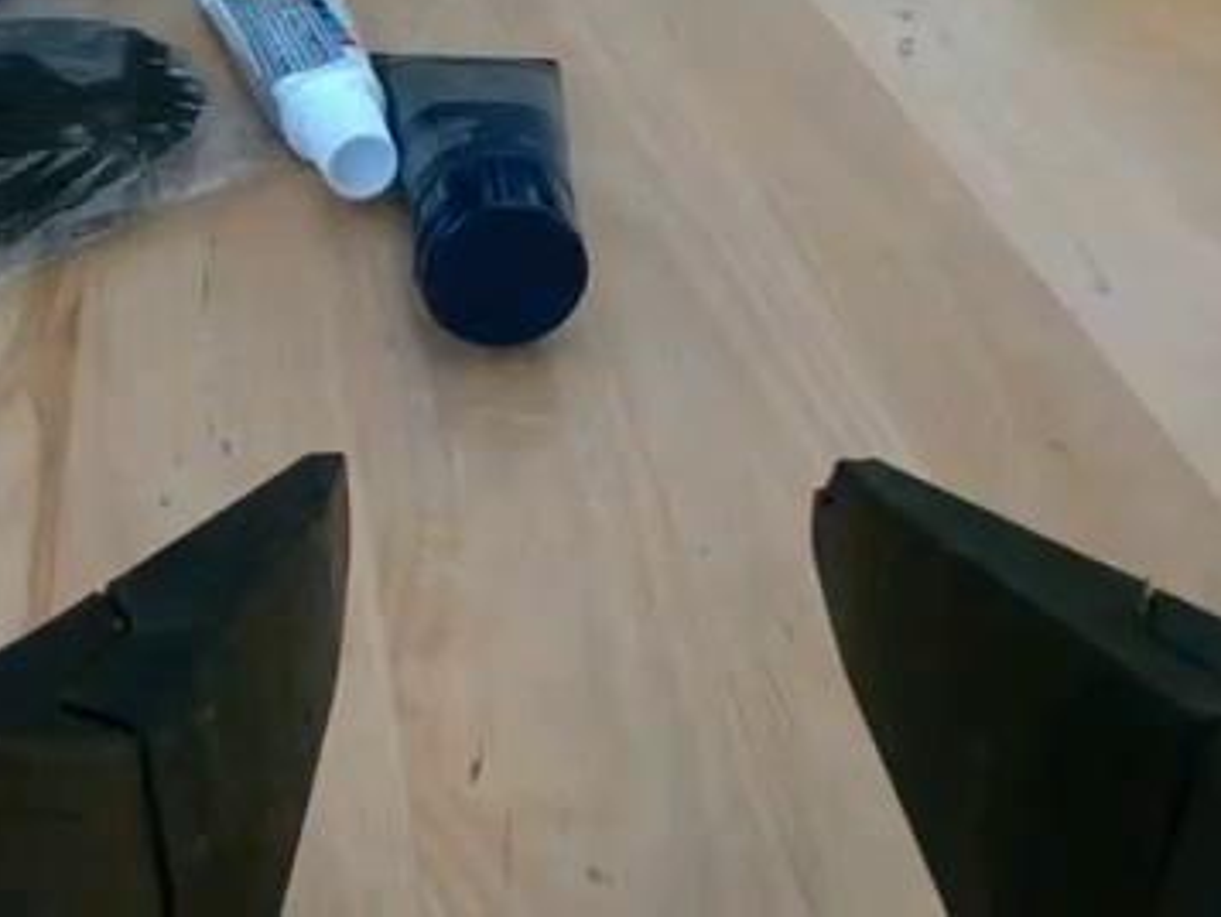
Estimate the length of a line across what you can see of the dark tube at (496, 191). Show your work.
True span ≈ 3.1 cm
Endpoints: (404, 207), (570, 180)
Span in pixels = √((570 − 404)² + (207 − 180)²) = 168 px
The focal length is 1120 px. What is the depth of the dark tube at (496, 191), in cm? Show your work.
Distance = focal length × true span / span in pixels = 1120 × 3.1 / 168 = 20.7 cm
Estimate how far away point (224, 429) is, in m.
0.186
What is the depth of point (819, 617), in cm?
16.7
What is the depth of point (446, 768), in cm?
14.7
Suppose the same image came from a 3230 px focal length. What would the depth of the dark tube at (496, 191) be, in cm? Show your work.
Distance = focal length × true span / span in pixels = 3230 × 3.1 / 168 = 59.6 cm
